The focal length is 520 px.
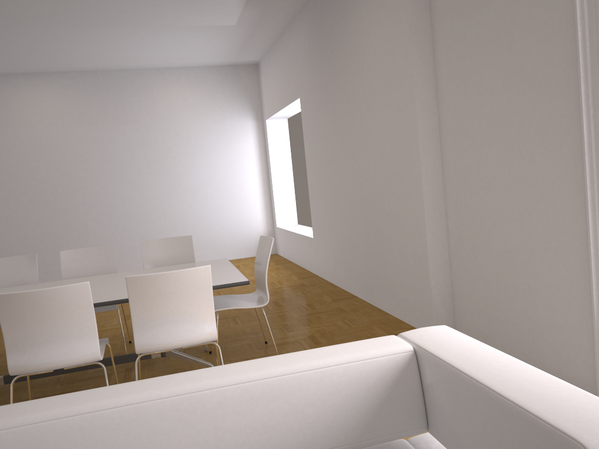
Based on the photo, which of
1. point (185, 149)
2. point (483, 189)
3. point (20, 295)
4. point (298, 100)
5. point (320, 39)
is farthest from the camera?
point (185, 149)

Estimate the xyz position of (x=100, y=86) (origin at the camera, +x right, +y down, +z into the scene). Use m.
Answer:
(-3.36, -2.15, 8.78)

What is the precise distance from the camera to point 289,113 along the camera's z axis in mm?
8619

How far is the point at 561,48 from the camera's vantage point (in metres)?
2.79

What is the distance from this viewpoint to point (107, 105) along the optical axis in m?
8.82

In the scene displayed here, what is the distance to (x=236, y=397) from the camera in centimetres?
139

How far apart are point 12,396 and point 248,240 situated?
22.1 feet

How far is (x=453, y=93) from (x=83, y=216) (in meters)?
6.97

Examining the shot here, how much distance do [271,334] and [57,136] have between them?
649cm

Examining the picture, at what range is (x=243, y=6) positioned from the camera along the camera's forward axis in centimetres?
577

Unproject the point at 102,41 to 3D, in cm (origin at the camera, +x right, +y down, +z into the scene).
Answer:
(-271, -237, 713)

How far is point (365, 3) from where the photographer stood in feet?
15.4

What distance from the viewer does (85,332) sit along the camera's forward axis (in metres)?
2.90

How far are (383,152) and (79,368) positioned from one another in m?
3.03

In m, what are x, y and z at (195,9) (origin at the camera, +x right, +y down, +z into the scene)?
(-1.15, -2.25, 5.69)

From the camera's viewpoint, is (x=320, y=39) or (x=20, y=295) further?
(x=320, y=39)

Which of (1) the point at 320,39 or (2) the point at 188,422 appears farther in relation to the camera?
(1) the point at 320,39

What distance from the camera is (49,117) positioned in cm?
859

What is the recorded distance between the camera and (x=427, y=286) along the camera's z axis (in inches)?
164

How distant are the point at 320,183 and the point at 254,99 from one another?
3522 mm

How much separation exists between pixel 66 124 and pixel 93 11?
369cm

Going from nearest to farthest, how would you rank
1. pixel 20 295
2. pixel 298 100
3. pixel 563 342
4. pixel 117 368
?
pixel 20 295 < pixel 563 342 < pixel 117 368 < pixel 298 100

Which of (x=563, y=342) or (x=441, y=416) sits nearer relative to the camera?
(x=441, y=416)
